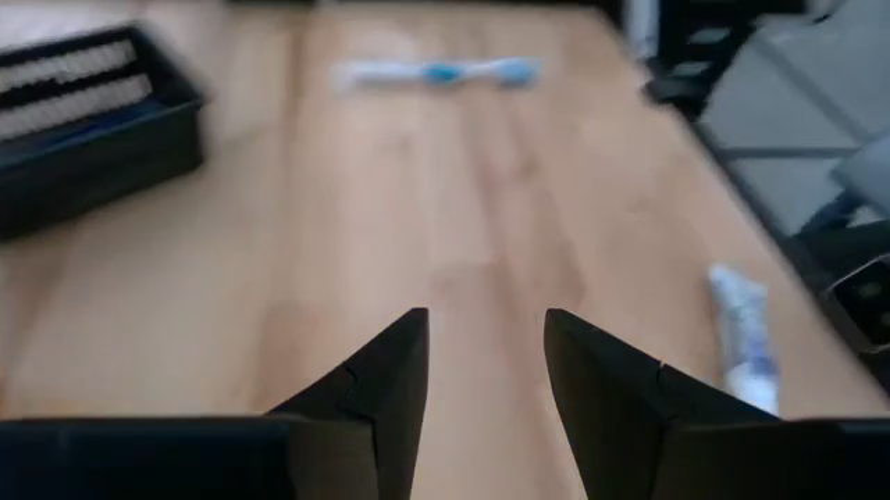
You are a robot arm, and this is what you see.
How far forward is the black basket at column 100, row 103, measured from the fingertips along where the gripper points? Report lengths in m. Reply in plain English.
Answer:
The forward offset of the black basket at column 100, row 103 from the gripper's fingertips along the gripper's pointing direction is 0.232 m.
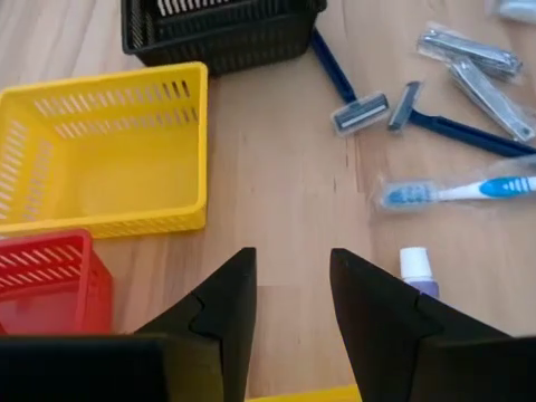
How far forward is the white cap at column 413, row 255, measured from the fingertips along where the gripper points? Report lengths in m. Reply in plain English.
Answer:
The forward offset of the white cap at column 413, row 255 from the gripper's fingertips along the gripper's pointing direction is 0.094 m.
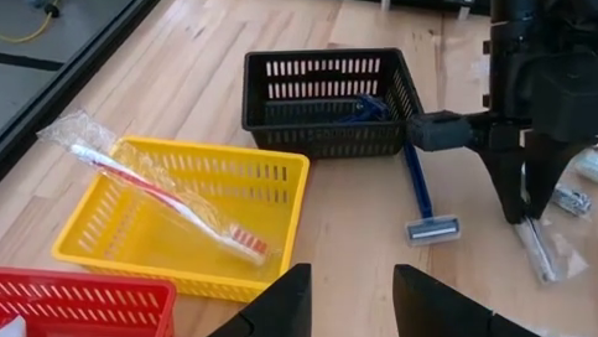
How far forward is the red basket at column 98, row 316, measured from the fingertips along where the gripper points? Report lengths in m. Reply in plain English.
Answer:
The forward offset of the red basket at column 98, row 316 from the gripper's fingertips along the gripper's pointing direction is 0.133 m.
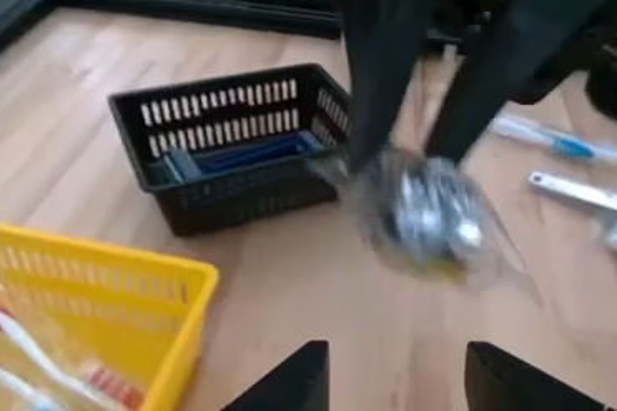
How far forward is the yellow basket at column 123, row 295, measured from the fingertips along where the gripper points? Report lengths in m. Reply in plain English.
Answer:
The forward offset of the yellow basket at column 123, row 295 from the gripper's fingertips along the gripper's pointing direction is 0.156 m.
